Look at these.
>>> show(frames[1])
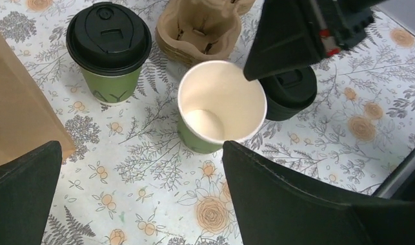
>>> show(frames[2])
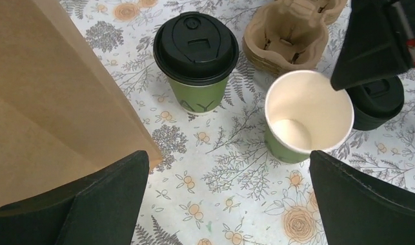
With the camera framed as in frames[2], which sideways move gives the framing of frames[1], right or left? right
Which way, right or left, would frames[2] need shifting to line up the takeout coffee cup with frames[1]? left
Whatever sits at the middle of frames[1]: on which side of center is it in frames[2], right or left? right
